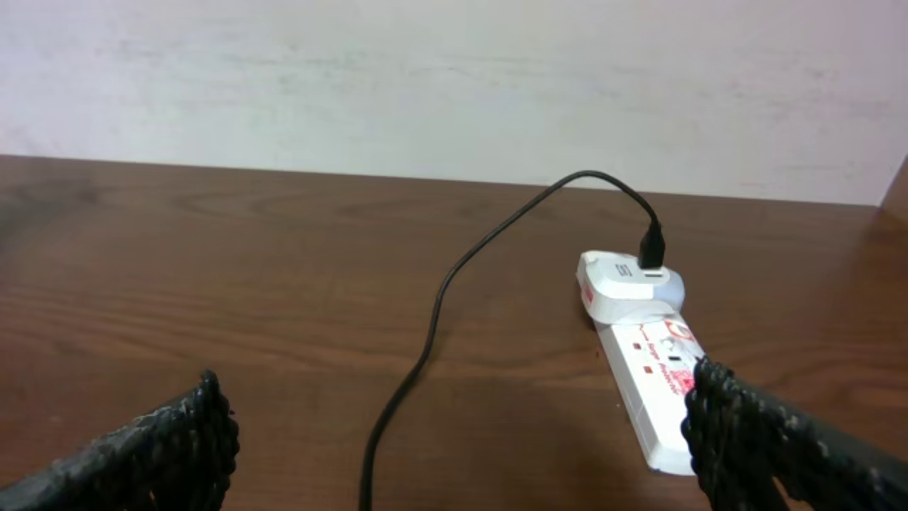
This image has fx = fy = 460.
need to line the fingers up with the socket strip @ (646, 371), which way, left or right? right
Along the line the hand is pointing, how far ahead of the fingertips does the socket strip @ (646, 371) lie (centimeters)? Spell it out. seventeen centimetres
